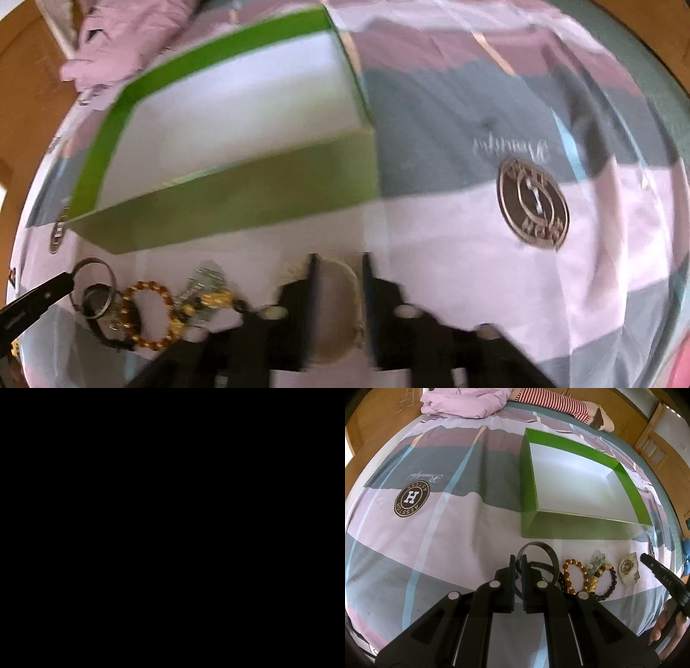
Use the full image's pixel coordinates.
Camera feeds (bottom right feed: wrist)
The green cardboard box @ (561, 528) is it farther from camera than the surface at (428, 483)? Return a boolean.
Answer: False
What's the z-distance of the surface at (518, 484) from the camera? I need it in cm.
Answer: 22.7 centimetres
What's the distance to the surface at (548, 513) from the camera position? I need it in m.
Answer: 0.126 metres
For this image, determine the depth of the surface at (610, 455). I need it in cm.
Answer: 42.5 centimetres
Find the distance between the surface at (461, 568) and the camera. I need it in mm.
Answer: 149 millimetres
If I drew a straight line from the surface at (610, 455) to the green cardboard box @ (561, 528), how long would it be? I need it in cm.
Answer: 55.0 centimetres
